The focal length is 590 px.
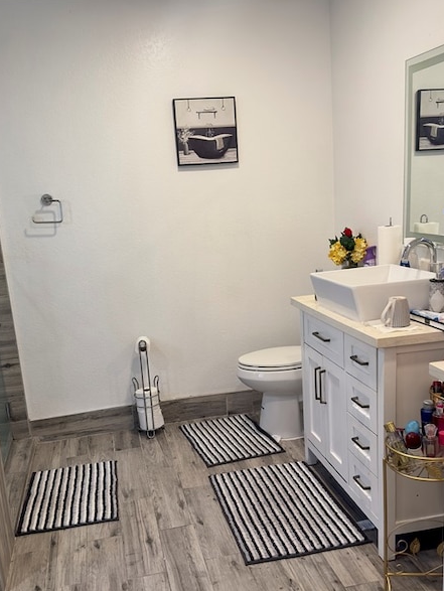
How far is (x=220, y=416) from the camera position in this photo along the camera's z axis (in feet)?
12.3

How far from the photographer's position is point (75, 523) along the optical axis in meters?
2.57

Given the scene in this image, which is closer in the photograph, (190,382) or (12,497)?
(12,497)

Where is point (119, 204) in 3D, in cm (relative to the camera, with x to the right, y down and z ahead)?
(-60, -52, 346)

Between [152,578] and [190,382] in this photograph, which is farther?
[190,382]

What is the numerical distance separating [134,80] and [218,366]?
1761 millimetres

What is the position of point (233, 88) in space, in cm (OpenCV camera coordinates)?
(6, -120, 351)

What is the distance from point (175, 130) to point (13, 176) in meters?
0.95

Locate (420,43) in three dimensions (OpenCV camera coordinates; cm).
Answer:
(86, -109, 265)

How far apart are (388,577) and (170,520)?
0.99 metres

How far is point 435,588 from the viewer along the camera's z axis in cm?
198

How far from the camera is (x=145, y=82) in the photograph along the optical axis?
3399 millimetres

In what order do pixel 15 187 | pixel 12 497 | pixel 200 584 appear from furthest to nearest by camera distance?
pixel 15 187 > pixel 12 497 > pixel 200 584

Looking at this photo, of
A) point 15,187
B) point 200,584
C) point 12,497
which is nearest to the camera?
point 200,584

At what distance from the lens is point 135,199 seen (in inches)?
137

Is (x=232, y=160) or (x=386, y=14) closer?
(x=386, y=14)

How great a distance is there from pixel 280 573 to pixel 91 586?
0.71 metres

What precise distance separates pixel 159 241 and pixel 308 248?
0.94 metres

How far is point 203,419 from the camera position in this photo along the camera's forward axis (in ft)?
12.2

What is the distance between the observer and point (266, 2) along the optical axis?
3.47 metres

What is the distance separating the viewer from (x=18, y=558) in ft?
7.67

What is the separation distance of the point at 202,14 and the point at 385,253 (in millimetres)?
1713

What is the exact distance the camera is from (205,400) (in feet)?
12.2
